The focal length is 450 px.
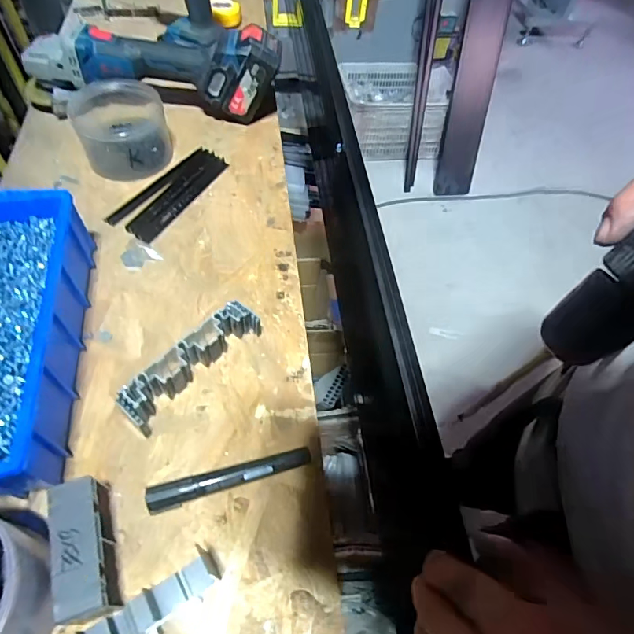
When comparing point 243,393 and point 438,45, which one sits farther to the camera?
point 438,45

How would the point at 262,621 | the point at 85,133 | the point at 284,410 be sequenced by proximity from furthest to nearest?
the point at 85,133 → the point at 284,410 → the point at 262,621

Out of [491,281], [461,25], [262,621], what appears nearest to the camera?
[262,621]

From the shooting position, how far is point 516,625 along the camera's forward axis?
0.224 meters

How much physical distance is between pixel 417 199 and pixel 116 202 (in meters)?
1.730

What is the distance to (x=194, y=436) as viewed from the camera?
0.412 metres

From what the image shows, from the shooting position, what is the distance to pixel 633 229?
22.2cm

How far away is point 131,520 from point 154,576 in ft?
0.157

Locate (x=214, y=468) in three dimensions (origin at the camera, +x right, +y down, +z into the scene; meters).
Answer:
(-0.091, 0.134, 0.395)

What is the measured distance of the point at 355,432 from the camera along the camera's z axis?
0.869 metres

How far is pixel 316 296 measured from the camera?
1.168 metres

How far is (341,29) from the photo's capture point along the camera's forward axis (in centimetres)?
117.5

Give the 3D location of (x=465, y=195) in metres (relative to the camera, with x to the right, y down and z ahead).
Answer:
(0.701, -0.575, 2.111)

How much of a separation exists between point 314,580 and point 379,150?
2.117 metres

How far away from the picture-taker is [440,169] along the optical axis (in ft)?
6.644

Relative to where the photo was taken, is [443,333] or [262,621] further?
[443,333]

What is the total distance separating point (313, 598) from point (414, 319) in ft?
4.552

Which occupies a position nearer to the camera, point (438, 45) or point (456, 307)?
point (456, 307)

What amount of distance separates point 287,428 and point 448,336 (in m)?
1.322

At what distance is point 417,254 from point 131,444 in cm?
166.2

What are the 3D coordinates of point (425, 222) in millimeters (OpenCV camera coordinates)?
(494, -430, 2023)

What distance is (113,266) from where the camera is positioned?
0.517 meters

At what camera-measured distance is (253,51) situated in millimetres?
605
